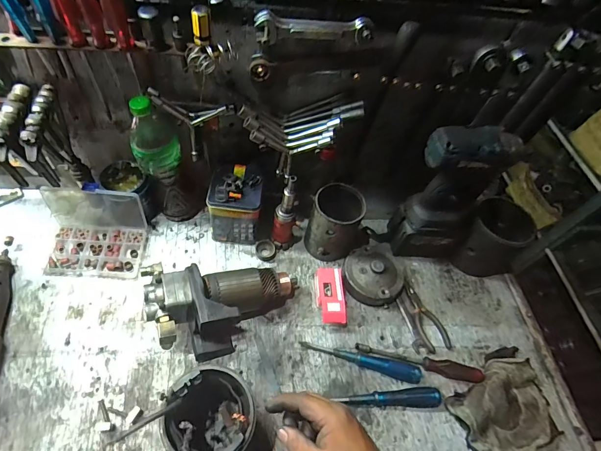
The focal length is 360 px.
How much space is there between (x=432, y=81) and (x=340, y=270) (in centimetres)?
34.4

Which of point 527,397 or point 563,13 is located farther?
point 527,397

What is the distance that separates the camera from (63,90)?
0.527 meters

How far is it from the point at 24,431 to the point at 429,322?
2.230 feet

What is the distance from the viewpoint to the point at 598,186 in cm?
138.9

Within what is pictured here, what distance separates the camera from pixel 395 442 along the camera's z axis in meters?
0.565

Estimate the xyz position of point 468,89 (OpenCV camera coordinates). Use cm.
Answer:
(25.2, -20.7, 56.9)

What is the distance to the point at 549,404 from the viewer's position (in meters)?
0.658

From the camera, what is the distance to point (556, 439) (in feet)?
2.033

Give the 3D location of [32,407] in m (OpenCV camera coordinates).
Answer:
(-0.404, 0.274, 0.502)

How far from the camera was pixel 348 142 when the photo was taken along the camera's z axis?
66.0 centimetres

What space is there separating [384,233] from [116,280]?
0.548m

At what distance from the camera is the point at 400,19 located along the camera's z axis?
0.490 metres

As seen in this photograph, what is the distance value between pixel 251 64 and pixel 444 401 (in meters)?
0.613

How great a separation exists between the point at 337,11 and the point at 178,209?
44.0 cm

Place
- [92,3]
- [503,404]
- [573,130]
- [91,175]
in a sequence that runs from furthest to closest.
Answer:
1. [573,130]
2. [91,175]
3. [503,404]
4. [92,3]

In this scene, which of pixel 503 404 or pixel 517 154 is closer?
pixel 517 154

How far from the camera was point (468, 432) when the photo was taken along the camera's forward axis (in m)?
0.582

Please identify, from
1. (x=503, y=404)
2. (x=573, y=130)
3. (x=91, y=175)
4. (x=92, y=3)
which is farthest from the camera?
(x=573, y=130)

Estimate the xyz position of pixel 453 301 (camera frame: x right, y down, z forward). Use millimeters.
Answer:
(294, 148, 728)

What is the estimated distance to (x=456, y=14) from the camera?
0.497 meters

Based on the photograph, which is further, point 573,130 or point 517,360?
point 573,130

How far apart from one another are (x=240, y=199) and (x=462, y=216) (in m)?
0.408
